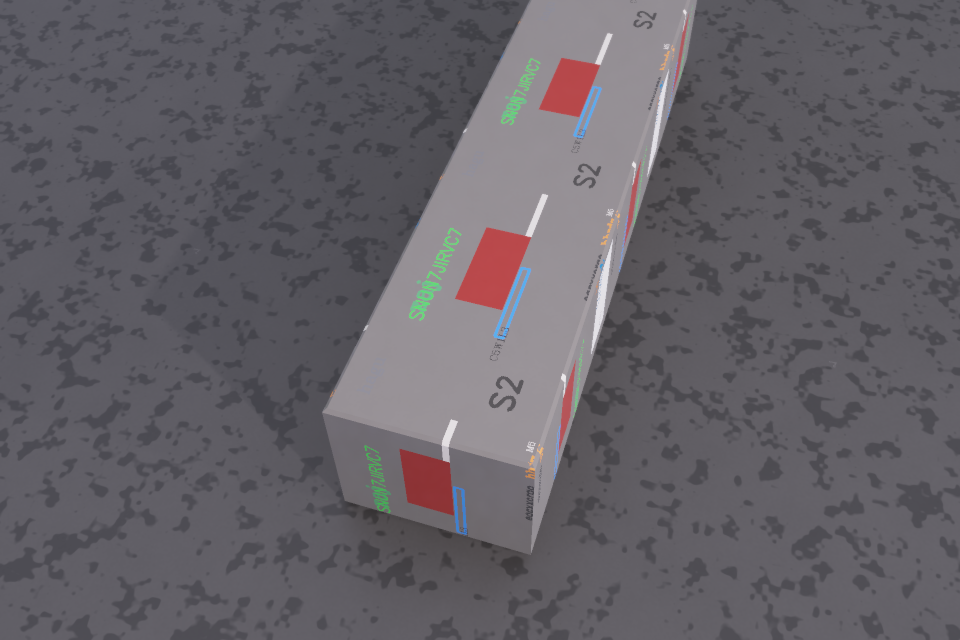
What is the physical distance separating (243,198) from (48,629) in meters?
0.130

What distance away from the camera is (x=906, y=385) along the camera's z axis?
24.2 cm

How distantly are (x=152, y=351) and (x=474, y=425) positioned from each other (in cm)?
10.3

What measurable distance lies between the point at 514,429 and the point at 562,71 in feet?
0.368

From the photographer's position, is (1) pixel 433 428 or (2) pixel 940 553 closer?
(1) pixel 433 428

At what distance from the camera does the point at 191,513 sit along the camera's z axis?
223 mm

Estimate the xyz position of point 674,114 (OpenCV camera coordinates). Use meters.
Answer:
(0.061, -0.064, 0.307)

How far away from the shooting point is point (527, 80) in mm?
258

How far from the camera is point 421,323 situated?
0.208m

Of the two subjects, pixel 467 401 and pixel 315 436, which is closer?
pixel 467 401

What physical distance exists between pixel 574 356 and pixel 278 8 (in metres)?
0.204

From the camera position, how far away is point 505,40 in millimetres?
332

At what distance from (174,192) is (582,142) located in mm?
124

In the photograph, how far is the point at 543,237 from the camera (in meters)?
0.223

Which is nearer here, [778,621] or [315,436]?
[778,621]

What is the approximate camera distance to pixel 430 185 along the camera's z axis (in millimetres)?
289

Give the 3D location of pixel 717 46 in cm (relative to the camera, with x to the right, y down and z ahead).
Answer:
(7.9, -9.1, 32.8)

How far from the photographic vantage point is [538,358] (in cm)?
20.1

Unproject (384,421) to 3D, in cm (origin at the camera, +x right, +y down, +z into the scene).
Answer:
(-1.9, 2.0, 19.3)

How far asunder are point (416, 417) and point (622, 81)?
0.115 meters

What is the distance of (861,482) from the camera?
0.225 metres
